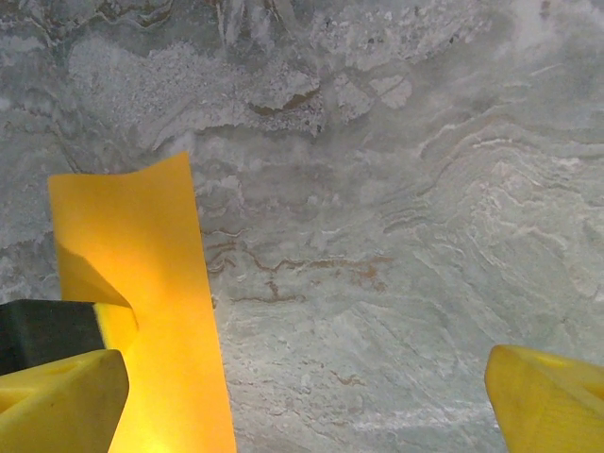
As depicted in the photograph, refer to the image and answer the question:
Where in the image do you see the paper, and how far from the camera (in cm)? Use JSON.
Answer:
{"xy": [142, 312], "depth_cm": 24.0}

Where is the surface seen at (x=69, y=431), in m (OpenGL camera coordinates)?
(-0.047, -0.041, -0.073)

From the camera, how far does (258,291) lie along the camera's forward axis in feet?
0.60

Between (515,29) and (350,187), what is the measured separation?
0.248 feet

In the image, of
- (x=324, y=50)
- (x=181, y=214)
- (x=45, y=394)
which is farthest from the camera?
(x=181, y=214)

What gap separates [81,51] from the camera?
0.26 meters

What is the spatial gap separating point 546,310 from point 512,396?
4.5cm

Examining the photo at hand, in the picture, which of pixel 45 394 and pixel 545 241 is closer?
pixel 45 394

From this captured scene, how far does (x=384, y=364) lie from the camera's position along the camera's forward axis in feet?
0.49

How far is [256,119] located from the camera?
177 mm

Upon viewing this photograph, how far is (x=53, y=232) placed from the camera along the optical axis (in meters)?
0.31

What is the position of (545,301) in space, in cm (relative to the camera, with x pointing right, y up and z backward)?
(7.7, -2.4, -11.6)

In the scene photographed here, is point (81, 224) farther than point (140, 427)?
Yes

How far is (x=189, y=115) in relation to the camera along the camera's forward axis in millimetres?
204

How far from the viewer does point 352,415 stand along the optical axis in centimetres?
15.8

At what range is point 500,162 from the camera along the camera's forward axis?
12.0 centimetres

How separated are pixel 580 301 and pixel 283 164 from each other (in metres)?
0.12

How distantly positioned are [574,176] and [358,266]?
0.08m
